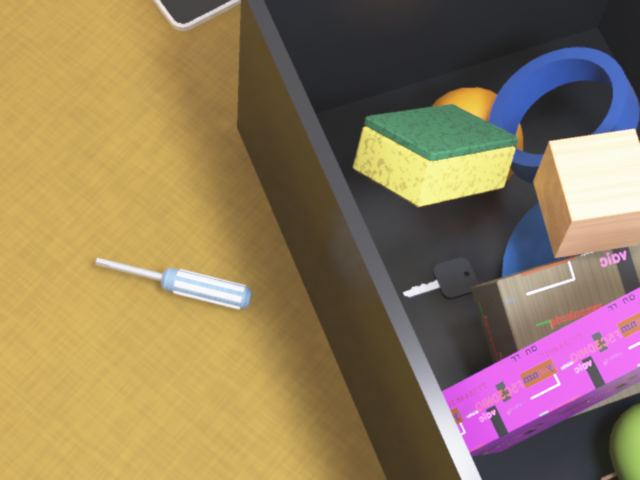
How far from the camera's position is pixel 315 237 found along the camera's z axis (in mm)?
882

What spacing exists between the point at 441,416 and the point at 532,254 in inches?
9.85

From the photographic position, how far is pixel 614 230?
837 millimetres

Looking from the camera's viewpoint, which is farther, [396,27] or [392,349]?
[396,27]

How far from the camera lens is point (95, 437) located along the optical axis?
90.5 cm

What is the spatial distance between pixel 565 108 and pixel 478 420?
341 mm

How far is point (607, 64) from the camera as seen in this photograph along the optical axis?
0.898 m

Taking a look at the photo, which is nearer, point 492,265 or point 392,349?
point 392,349

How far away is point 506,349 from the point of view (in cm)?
86.2

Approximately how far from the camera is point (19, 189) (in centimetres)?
97.9

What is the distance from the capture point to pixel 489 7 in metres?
0.981

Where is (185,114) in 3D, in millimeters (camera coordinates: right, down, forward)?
(-98, -91, 1015)

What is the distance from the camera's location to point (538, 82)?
0.935 meters

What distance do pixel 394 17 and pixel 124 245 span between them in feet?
0.795

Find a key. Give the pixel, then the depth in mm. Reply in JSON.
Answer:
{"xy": [449, 280], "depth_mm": 964}

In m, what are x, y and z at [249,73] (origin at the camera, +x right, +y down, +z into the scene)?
(-0.046, -0.109, 0.916)

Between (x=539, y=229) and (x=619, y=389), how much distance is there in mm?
187

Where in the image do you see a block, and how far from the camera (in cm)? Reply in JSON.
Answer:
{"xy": [591, 192], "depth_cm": 82.0}

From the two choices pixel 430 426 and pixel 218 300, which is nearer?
pixel 430 426
